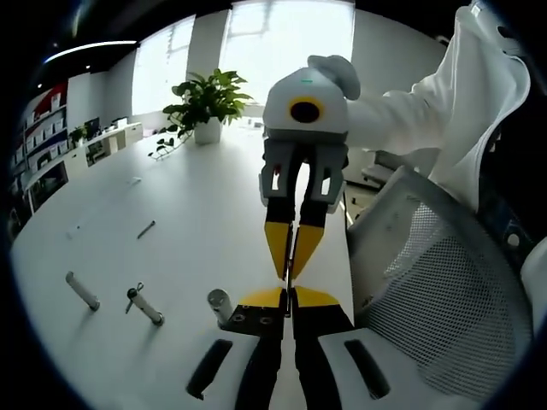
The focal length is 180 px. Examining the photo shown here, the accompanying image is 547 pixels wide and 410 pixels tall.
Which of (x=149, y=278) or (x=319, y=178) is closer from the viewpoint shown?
(x=319, y=178)

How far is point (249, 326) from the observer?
6.6 cm

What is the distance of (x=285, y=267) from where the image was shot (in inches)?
5.52

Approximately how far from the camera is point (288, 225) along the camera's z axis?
14.7cm

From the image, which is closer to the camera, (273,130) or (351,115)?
(273,130)

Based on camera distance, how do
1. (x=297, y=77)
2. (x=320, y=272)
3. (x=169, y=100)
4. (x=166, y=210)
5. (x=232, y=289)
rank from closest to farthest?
(x=297, y=77)
(x=232, y=289)
(x=320, y=272)
(x=166, y=210)
(x=169, y=100)

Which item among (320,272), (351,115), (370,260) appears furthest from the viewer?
(370,260)

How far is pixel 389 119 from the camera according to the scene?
7.50 inches

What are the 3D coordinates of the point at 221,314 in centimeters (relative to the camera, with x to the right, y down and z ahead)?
(-5.5, 9.2, 13.2)

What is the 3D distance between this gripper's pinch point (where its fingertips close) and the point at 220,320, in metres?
0.089

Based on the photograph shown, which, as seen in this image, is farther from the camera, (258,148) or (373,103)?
(258,148)

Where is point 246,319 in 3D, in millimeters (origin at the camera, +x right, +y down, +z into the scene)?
(-18, 51, 72)

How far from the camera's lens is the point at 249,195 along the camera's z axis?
397 mm

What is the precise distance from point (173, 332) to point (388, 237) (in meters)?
0.328

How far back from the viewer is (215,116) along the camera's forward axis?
0.638 m

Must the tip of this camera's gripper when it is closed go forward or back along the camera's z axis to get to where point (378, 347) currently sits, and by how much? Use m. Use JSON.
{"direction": "back", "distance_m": 0.071}

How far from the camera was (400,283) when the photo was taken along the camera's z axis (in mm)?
203

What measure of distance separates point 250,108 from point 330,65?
2.461 m

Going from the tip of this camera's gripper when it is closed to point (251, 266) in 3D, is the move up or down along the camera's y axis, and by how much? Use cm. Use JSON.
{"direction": "down", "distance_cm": 2.2}

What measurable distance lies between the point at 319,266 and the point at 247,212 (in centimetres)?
17.1

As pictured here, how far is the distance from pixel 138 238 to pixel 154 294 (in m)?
0.127

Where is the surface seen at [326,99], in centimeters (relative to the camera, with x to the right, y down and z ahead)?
(3.2, -8.3, 11.6)

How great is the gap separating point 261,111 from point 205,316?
2484 mm

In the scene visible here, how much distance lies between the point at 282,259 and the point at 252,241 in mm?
149

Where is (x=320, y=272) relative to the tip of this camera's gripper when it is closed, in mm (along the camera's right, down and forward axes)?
(47, 31, 128)

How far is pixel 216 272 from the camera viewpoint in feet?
0.725

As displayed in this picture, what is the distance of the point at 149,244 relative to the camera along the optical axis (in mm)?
235
